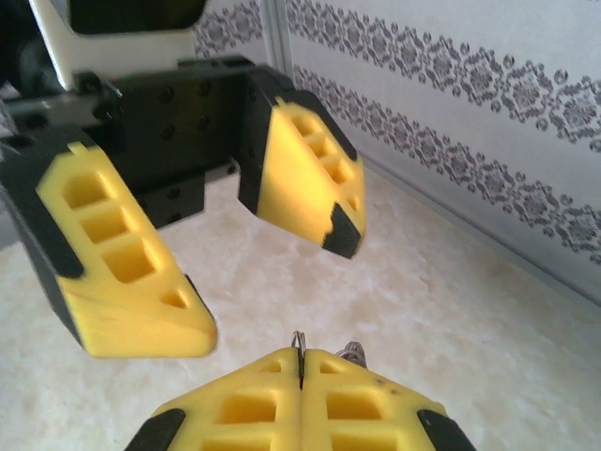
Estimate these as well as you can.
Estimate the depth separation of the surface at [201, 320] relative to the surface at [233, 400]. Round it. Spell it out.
Two centimetres.
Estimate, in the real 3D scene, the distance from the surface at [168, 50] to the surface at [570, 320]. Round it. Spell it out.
Fifty-one centimetres.
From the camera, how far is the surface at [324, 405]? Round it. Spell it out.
Seven centimetres.
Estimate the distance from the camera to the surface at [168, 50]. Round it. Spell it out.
Fourteen centimetres.
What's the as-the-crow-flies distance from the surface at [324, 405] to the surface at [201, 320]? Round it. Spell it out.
Four centimetres.
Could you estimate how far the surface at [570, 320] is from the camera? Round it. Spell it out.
Forty-four centimetres.
